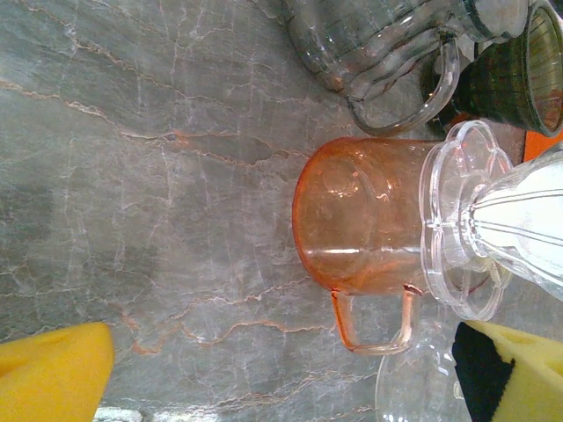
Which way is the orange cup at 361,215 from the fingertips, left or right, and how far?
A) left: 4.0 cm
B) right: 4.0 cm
B) right: 4.0 cm

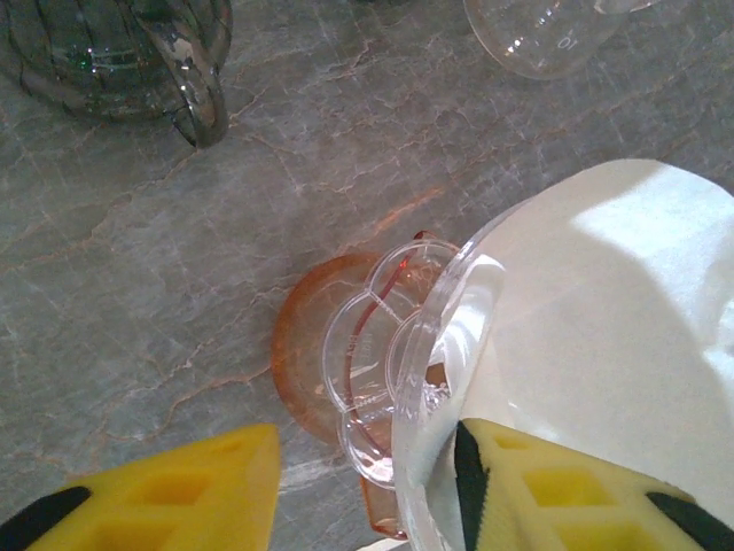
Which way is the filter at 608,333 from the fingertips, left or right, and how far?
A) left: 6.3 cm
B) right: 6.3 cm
B) right: 6.3 cm

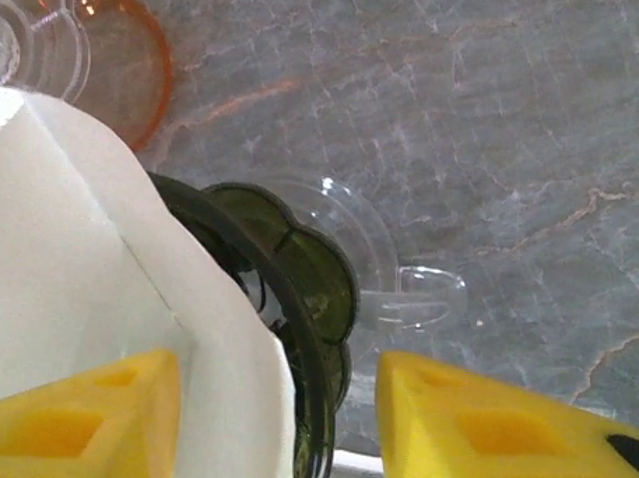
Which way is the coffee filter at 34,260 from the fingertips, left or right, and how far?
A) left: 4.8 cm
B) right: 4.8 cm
A) left: 4.8 cm

